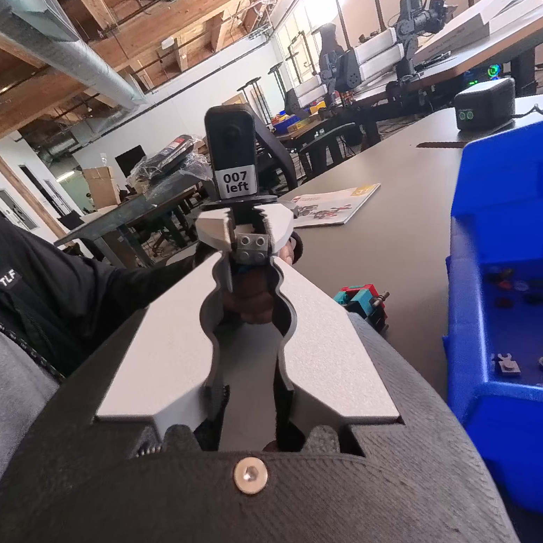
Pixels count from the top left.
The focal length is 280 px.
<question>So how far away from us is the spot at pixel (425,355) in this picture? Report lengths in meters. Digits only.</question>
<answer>0.210</answer>
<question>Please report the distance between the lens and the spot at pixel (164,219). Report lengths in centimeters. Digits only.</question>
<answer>260.5</answer>
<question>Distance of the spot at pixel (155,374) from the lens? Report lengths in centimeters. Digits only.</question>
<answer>6.9</answer>
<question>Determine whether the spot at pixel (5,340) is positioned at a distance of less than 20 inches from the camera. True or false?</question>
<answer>True.</answer>
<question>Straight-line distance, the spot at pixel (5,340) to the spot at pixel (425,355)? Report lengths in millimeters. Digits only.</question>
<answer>379</answer>
